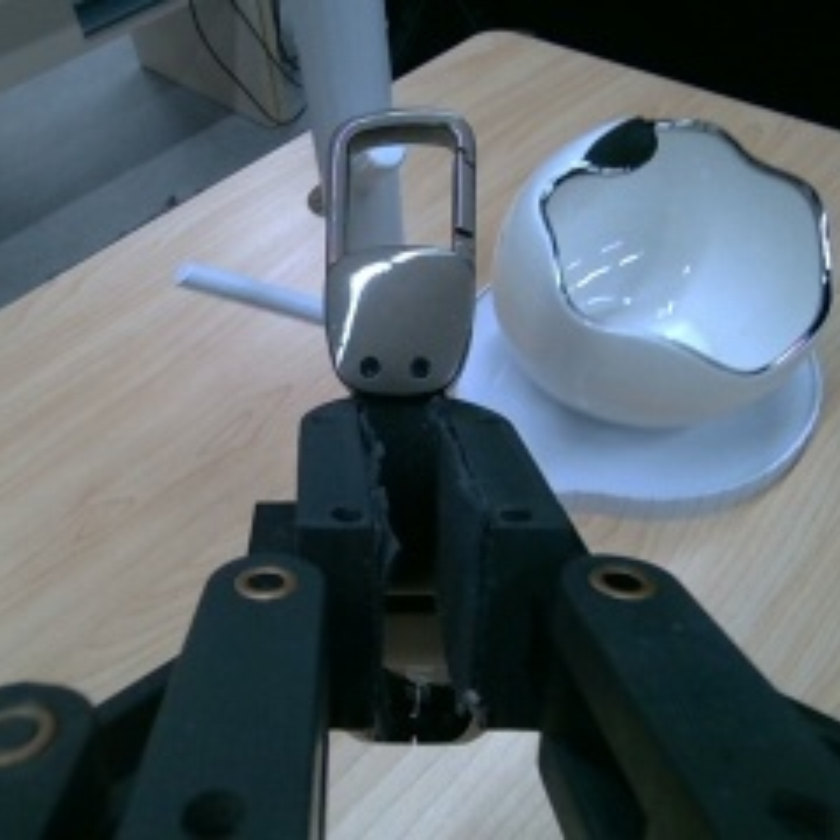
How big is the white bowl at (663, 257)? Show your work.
Physical span ≈ 13.3 cm
Edge pixels: (495, 273), (827, 273)
Apparent span = 827 − 495 = 332 px
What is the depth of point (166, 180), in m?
1.680
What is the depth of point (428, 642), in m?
0.106
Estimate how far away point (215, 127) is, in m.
1.802
